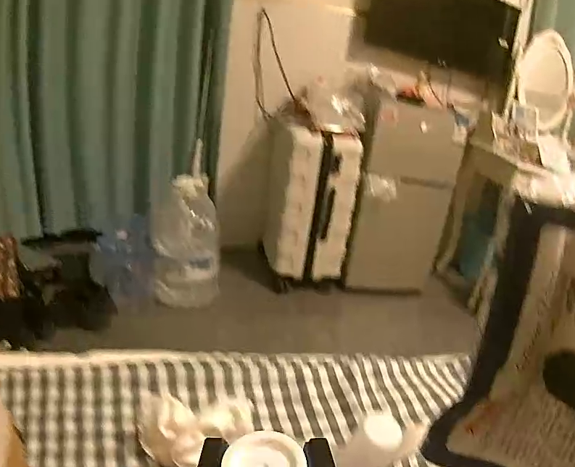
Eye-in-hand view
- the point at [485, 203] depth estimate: 198 cm.
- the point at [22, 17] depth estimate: 148 cm.
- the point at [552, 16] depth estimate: 175 cm.
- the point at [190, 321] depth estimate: 151 cm.
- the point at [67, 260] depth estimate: 172 cm.
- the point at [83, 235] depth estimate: 200 cm.
